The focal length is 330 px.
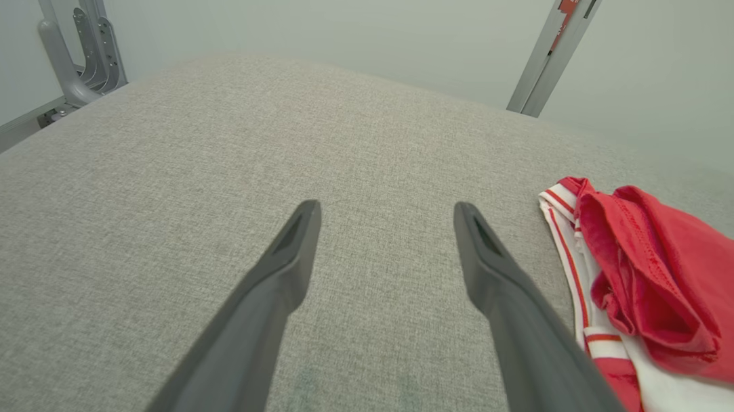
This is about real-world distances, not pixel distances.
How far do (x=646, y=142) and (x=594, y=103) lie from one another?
0.16 m

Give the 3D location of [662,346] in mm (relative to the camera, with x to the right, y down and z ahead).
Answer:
(147, 71, 155)

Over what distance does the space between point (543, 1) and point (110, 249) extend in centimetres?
72.9

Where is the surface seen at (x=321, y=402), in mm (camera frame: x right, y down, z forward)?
(-20, 87, 147)

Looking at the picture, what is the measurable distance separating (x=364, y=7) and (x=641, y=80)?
0.58m

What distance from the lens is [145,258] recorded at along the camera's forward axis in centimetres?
18.1

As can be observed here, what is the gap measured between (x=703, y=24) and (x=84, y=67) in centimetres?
136.2

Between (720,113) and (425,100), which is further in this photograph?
(720,113)

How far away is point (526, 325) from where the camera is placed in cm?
6.5

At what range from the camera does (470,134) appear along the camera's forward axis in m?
0.33

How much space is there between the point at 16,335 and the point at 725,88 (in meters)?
1.03

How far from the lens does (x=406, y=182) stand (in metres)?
0.25

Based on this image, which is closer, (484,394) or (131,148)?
(484,394)

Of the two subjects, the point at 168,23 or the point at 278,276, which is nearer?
the point at 278,276

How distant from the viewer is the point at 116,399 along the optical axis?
13.6 cm

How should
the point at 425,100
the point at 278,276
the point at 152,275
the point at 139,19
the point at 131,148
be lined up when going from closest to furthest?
1. the point at 278,276
2. the point at 152,275
3. the point at 131,148
4. the point at 425,100
5. the point at 139,19

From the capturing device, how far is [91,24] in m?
0.75

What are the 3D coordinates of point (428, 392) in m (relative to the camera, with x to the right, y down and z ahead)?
(0.029, 0.088, 0.155)

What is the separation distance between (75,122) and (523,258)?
0.37 meters

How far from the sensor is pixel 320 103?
331 millimetres

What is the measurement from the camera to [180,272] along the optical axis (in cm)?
17.8

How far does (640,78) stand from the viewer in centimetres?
61.6

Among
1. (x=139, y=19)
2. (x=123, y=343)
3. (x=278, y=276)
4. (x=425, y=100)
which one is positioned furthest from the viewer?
(x=139, y=19)
